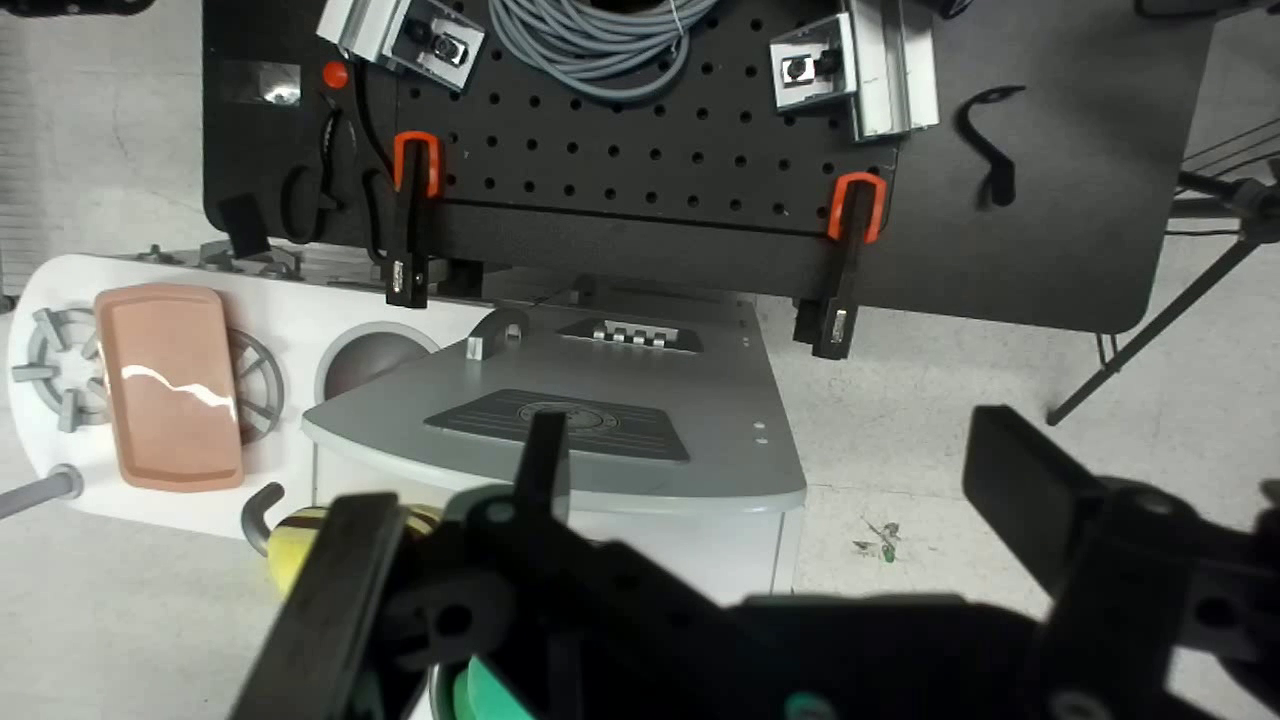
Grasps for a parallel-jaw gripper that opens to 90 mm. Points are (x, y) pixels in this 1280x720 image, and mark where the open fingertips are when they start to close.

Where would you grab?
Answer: [[375, 213], [462, 246]]

